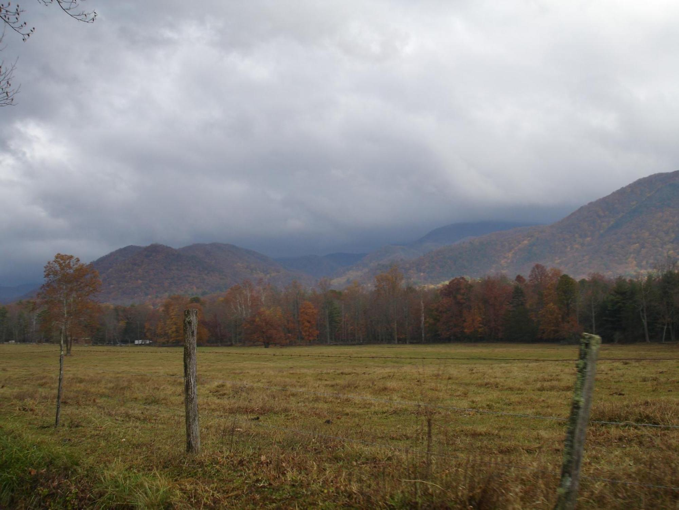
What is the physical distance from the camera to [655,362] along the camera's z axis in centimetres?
2930

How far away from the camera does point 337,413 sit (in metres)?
13.6

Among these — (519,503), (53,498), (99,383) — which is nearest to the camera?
(519,503)

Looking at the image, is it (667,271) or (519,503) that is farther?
(667,271)

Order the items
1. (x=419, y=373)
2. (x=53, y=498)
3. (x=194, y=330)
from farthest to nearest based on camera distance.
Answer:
(x=419, y=373), (x=194, y=330), (x=53, y=498)

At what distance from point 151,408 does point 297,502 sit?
10107 millimetres

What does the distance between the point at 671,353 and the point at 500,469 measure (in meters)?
49.4

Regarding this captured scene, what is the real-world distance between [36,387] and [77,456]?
51.5 ft

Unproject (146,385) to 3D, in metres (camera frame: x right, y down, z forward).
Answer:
(-8.89, 6.00, 19.73)

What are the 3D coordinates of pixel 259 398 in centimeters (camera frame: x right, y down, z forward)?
(-303, 542, 1619)

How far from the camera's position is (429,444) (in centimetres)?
638

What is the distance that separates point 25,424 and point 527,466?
36.9 feet

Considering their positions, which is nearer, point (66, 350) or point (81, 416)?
point (81, 416)

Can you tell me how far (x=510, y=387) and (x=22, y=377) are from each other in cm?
2590

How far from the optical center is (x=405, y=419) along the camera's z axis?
12.8 meters

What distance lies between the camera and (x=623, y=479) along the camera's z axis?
18.1 ft

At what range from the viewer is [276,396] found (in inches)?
666

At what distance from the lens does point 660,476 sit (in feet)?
17.4

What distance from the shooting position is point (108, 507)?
577 cm

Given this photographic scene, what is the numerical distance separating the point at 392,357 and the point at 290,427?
33.6 meters

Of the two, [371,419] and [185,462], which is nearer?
[185,462]

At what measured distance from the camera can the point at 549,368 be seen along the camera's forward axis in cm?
2736

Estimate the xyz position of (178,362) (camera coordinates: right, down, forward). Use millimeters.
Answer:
(-16083, 10750, 42875)
